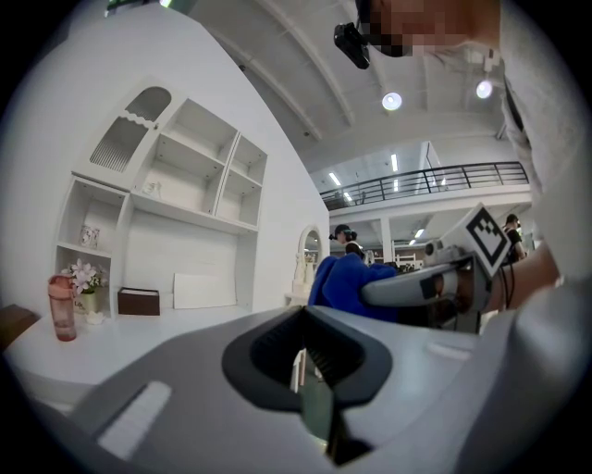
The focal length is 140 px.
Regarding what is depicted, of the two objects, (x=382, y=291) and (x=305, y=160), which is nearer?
(x=382, y=291)

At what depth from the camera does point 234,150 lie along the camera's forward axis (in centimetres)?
75.0

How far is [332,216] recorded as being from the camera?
4.422 meters

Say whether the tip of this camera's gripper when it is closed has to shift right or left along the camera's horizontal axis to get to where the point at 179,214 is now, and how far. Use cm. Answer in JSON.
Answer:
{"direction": "left", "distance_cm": 60.8}

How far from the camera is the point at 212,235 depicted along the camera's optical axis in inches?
33.15

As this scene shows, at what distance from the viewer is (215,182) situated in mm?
730

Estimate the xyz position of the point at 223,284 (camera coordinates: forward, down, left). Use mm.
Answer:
(847, 320, 505)

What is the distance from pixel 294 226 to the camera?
5.163ft

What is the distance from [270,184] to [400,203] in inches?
142.03

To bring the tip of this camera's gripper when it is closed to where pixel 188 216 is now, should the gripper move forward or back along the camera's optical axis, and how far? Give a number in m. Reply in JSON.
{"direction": "forward", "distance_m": 0.493}

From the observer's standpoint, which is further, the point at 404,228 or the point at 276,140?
the point at 404,228

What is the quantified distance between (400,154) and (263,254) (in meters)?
6.238

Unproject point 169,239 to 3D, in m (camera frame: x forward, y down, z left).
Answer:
(0.622, 0.010, 0.728)

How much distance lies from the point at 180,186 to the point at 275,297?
45.15 inches

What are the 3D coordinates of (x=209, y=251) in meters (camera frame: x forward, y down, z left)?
(0.814, 0.090, 0.577)

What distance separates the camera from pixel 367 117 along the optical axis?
11.726 ft

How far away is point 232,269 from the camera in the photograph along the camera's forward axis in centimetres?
92.7

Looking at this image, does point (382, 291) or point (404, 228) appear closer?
point (382, 291)

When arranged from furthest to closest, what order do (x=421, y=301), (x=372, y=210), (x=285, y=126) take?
(x=285, y=126)
(x=372, y=210)
(x=421, y=301)

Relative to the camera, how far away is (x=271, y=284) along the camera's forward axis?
1.192m

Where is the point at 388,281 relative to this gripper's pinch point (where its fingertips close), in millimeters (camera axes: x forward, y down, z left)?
(14, -8, -85)

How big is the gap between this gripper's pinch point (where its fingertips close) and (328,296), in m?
0.042

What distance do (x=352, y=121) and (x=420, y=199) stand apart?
11.576 feet

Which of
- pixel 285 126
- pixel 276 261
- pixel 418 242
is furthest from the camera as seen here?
pixel 418 242

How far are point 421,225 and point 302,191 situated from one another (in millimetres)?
5080

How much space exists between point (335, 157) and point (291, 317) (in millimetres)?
6025

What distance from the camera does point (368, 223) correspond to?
436.6 cm
